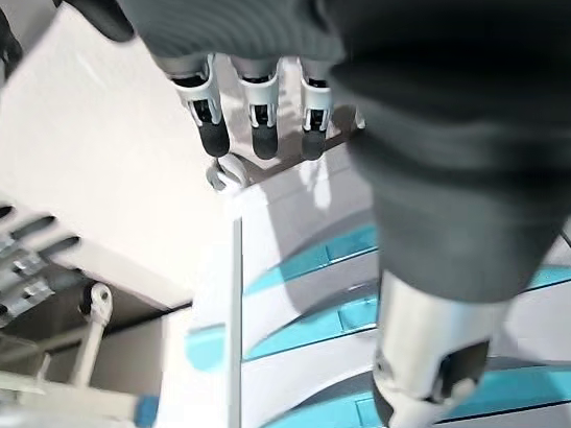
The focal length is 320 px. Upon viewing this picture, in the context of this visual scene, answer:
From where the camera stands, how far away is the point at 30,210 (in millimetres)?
934

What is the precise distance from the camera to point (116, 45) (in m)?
0.672

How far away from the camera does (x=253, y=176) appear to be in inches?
33.67

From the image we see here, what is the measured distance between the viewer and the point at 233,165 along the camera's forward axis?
32.10 inches

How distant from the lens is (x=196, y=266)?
1.197 metres
